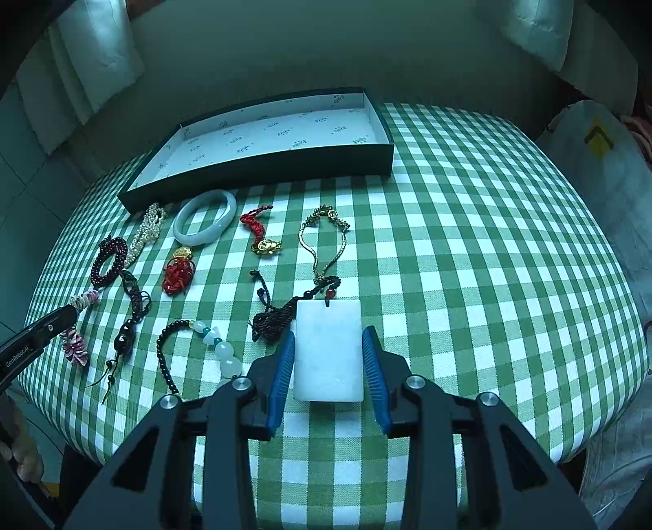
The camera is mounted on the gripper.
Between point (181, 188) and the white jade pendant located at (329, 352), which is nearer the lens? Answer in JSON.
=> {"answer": "white jade pendant located at (329, 352)"}
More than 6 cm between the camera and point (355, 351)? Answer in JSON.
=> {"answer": true}
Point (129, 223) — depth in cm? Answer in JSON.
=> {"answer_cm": 24.0}
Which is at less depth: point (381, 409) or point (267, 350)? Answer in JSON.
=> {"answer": "point (381, 409)"}
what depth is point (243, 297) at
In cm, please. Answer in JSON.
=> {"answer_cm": 16.9}
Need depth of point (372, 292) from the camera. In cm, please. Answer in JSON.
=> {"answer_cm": 16.2}
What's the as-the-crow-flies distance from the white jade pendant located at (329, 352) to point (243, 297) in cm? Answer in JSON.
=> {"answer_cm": 8.0}
